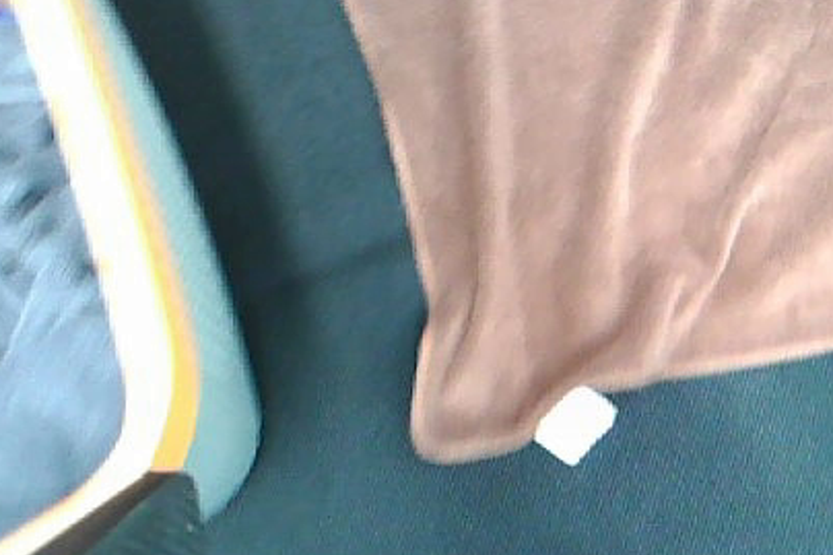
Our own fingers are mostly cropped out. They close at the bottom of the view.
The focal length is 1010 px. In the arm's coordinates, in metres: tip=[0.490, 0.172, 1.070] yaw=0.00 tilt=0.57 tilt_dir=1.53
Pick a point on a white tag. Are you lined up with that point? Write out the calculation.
White tag: pixel (580, 419)
Where the gripper would land: (503, 502)
Error right in the image ≈ 0.034 m
Error up in the image ≈ 0.037 m
Image right, in the arm's axes = (cos(yaw), sin(yaw)) = (cos(0.00), sin(0.00)) = (1.000, 0.000)
Image up, in the arm's axes = (-sin(yaw), cos(yaw)) = (0.000, 1.000)
Move = error right × image right + error up × image up = 0.034 × (1.000, 0.000) + 0.037 × (0.000, 1.000) = (0.034, 0.037) m
Goal = tip + move = (0.490, 0.172) + (0.034, 0.037) = (0.524, 0.209) m
Length of the move = √(0.034² + 0.037²) = 0.050 m
Lined up (within 0.02 m)? 0.050 ≥ 0.02, so no
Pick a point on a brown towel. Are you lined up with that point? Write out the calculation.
Brown towel: pixel (681, 58)
Where the gripper would land: (503, 502)
Error right in the image ≈ 0.083 m
Error up in the image ≈ 0.215 m
Image right, in the arm's axes = (cos(yaw), sin(yaw)) = (cos(0.00), sin(0.00)) = (1.000, 0.000)
Image up, in the arm's axes = (-sin(yaw), cos(yaw)) = (0.000, 1.000)
Move = error right × image right + error up × image up = 0.083 × (1.000, 0.000) + 0.215 × (0.000, 1.000) = (0.083, 0.215) m
Goal = tip + move = (0.490, 0.172) + (0.083, 0.215) = (0.573, 0.387) m
Length of the move = √(0.083² + 0.215²) = 0.230 m
Lined up (within 0.02 m)? 0.230 ≥ 0.02, so no
